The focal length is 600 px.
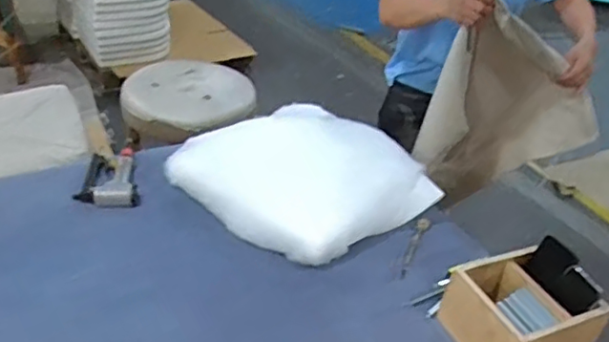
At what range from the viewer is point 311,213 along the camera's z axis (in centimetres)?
149.1

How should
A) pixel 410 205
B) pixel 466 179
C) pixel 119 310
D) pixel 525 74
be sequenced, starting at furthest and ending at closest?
pixel 466 179 > pixel 525 74 > pixel 410 205 > pixel 119 310

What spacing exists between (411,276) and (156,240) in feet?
1.939

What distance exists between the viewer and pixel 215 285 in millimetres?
1273

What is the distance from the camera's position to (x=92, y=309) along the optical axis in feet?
3.887

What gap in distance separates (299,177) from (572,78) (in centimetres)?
92.4

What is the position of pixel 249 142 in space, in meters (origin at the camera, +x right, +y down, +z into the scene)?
(-0.152, -0.078, 1.672)

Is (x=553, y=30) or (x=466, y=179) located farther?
(x=553, y=30)

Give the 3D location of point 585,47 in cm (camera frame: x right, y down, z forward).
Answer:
(89.4, -39.3, 191.7)

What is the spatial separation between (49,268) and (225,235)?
382 millimetres

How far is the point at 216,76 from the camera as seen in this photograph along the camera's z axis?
223.4 cm

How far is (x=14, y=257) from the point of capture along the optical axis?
1240mm

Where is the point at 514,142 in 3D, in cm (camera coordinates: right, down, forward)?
(68.7, -9.2, 197.7)

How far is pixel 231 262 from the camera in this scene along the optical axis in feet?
4.347

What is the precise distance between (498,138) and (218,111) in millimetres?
949

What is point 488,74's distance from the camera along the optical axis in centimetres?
177.6

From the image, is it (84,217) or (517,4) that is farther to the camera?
(517,4)

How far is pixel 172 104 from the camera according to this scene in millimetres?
2119

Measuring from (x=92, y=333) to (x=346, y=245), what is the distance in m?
0.552

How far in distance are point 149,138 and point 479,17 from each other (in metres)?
1.180

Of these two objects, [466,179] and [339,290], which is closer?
[339,290]

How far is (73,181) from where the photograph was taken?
1453 millimetres

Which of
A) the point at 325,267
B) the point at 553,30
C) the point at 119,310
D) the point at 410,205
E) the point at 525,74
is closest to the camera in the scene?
the point at 119,310
